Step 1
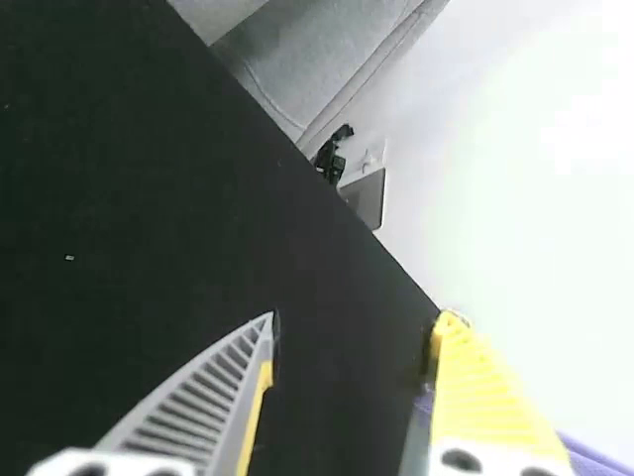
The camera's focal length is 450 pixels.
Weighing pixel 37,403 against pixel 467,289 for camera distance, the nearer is pixel 37,403.
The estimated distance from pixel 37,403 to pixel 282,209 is 0.223 metres.
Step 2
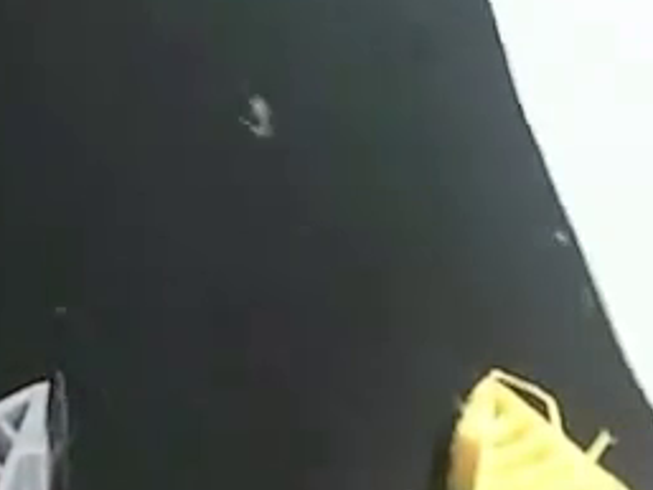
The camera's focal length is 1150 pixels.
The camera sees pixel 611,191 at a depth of 0.713 metres.
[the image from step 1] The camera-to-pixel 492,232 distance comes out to 1.019 metres.
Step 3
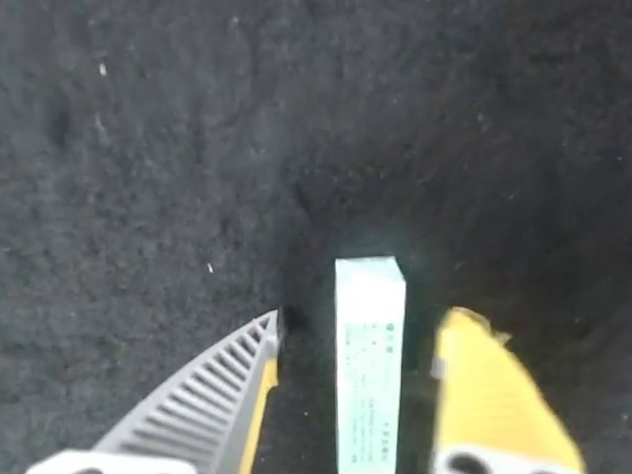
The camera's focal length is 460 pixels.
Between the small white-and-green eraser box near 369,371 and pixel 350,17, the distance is 0.094 metres.
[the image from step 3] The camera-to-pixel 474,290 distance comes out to 0.151 metres.
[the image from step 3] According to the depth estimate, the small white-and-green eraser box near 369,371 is 0.127 metres from the camera.
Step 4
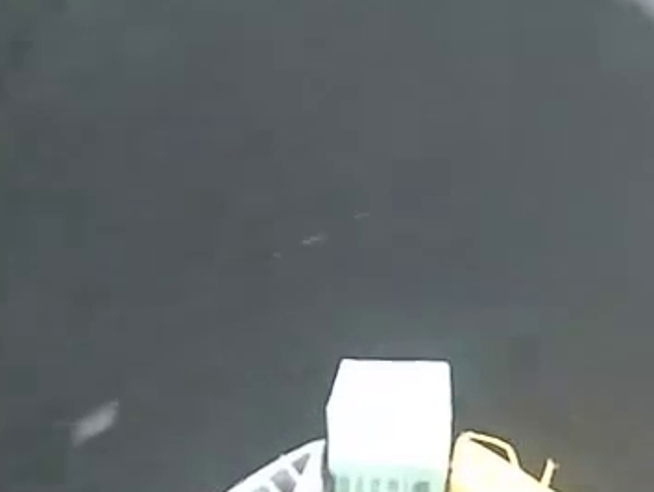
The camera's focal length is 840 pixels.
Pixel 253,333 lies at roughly 0.279 metres from the camera.
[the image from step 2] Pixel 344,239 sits 0.473 metres from the camera.
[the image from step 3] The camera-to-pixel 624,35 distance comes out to 0.124 metres.
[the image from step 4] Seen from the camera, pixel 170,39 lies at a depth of 0.291 metres.
